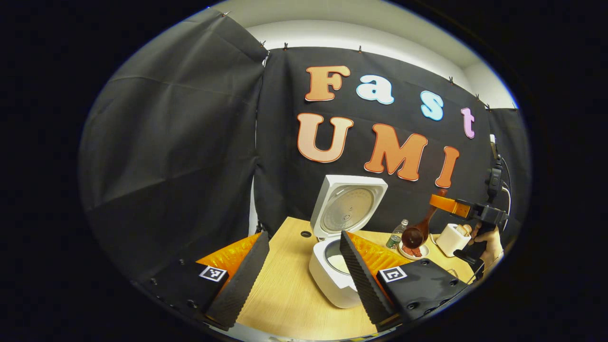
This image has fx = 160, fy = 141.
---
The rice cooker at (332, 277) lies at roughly 290 millimetres from the camera.
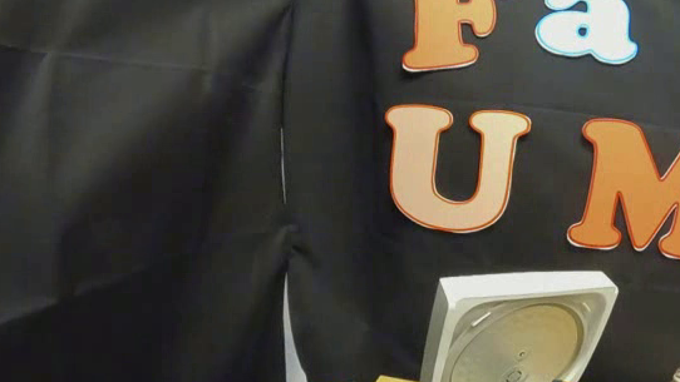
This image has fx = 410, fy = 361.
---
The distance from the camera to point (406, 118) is 907 millimetres.
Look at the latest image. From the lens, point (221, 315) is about 830 millimetres away.
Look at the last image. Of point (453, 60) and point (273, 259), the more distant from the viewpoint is point (273, 259).
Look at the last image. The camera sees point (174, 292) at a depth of 716 millimetres.
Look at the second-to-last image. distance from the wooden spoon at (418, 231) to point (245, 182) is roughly 933 millimetres
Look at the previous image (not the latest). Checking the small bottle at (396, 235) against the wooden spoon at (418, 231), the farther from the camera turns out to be the small bottle.
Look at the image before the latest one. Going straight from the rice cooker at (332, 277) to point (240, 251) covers 316 millimetres.
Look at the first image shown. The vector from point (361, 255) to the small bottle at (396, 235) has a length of 608 millimetres.
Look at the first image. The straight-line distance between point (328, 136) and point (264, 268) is 799 millimetres.
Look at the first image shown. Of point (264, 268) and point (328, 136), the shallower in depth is point (264, 268).
